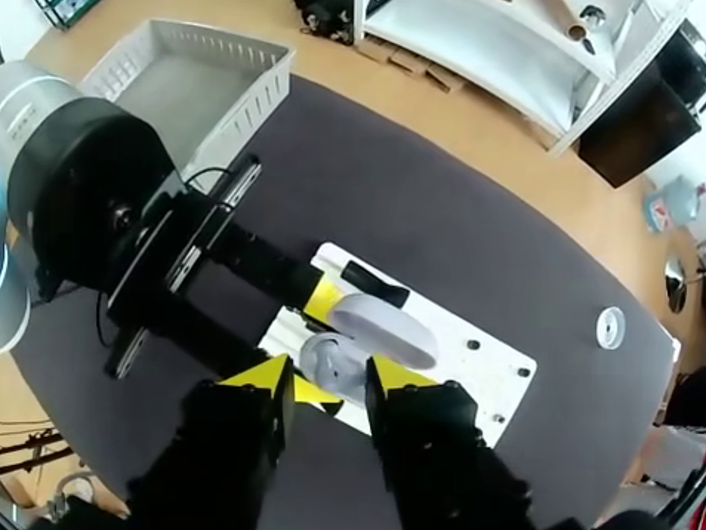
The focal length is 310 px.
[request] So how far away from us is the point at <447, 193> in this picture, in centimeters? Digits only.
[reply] 36.1
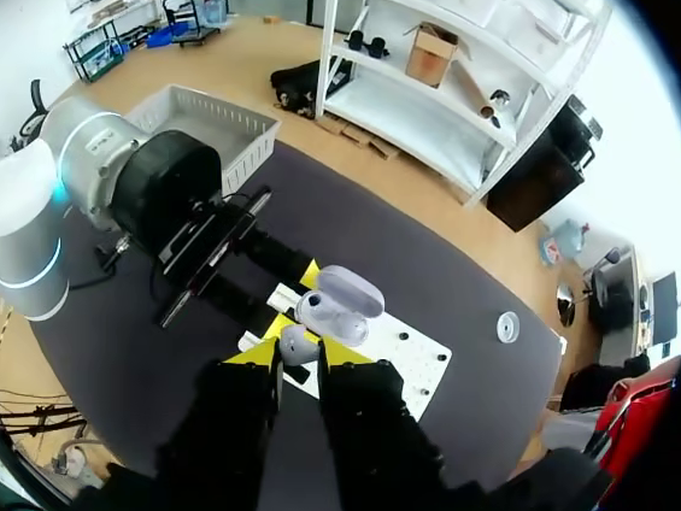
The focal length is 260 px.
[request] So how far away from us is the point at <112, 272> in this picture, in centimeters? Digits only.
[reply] 29.9
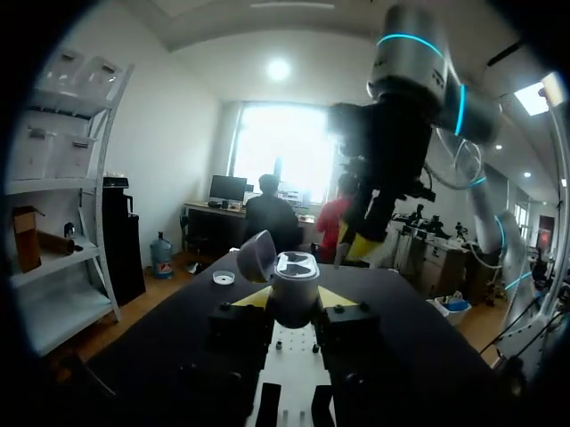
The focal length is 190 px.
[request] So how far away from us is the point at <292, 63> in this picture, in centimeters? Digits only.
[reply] 163.0
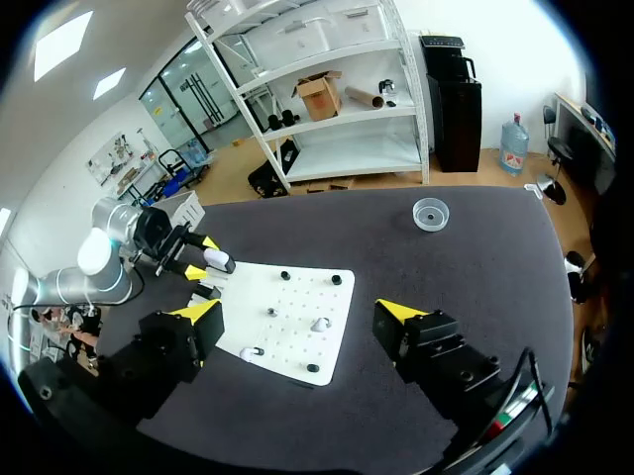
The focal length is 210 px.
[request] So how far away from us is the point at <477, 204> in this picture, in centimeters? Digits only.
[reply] 26.5
